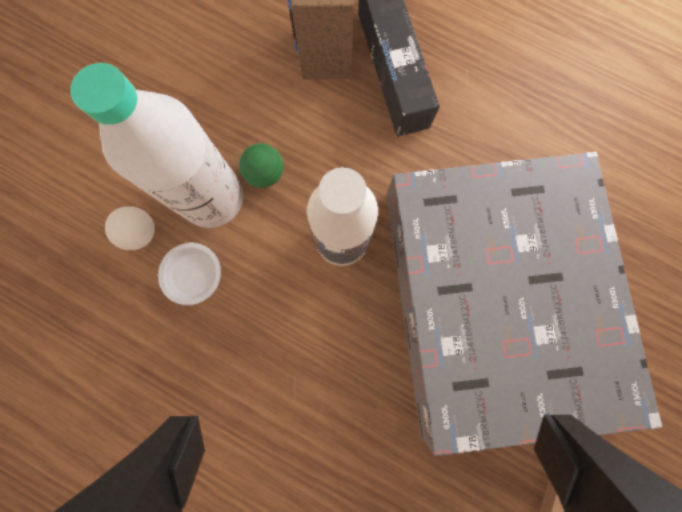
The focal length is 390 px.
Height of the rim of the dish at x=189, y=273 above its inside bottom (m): 0.008 m
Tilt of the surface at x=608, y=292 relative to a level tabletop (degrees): 0°
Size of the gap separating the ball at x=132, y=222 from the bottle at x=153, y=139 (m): 0.025 m
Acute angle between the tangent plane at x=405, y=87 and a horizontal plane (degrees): 0°
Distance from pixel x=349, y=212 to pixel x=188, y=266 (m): 0.215 m
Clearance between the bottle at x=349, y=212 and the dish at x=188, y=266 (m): 0.095 m
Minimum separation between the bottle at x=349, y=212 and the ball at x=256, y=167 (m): 0.058 m
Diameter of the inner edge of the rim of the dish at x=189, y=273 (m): 0.051 m
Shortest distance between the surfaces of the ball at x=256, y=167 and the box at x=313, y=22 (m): 0.092 m
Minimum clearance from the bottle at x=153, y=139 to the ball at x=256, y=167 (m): 0.006 m
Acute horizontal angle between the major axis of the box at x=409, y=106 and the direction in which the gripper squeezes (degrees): 75°
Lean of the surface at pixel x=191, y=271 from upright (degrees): 90°
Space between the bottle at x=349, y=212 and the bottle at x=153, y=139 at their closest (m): 0.083 m
